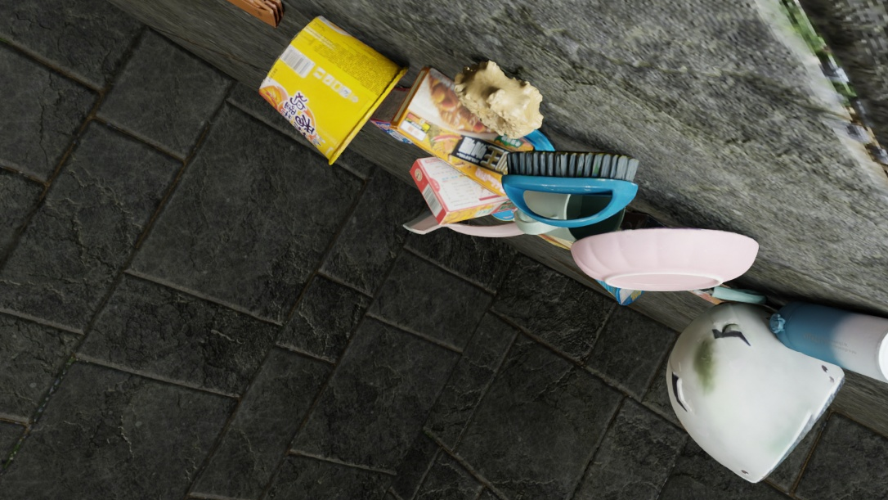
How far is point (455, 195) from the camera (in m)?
0.864
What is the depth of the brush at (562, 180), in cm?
71.3
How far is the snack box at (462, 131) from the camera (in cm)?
80.9
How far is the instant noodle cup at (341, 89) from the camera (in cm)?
82.2
